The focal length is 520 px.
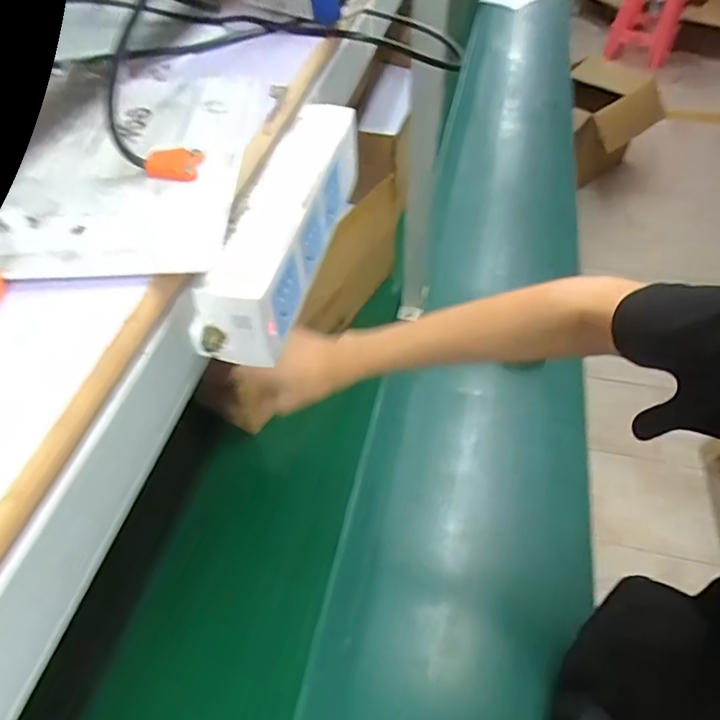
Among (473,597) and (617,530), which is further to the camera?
(617,530)

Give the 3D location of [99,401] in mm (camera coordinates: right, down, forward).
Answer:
(-91, 14, 181)

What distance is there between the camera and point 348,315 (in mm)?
997

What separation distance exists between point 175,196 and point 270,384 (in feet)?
1.085

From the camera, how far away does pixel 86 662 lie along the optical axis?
0.849 metres

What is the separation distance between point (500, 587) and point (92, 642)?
2.203 feet

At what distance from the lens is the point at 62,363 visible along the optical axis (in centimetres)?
18.3

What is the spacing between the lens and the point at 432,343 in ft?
1.580

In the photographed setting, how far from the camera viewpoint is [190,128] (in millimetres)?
261

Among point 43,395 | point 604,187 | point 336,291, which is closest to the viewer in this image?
point 43,395

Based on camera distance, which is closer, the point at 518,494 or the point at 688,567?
the point at 518,494

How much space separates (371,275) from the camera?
0.955 m

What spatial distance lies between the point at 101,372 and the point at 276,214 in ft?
0.386

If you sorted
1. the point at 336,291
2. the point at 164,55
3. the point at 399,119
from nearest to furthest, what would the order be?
the point at 164,55 → the point at 336,291 → the point at 399,119

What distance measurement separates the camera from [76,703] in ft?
2.715

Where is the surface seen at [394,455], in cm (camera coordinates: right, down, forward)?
(5.5, 15.1, 81.9)

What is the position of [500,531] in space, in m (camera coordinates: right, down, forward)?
(0.207, 0.251, 0.761)

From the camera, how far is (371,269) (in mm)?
950

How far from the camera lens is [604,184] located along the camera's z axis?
95.85 inches

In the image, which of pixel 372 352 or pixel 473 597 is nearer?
pixel 372 352

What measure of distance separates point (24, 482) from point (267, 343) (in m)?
0.114

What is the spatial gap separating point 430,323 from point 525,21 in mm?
2105

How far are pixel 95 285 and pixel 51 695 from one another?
35.71 inches
